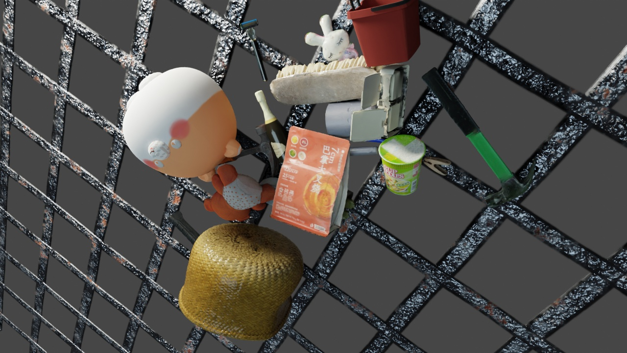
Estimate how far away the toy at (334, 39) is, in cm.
97.7
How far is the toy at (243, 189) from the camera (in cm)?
114.0
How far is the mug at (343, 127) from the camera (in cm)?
100.5
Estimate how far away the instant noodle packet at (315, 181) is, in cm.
103.3
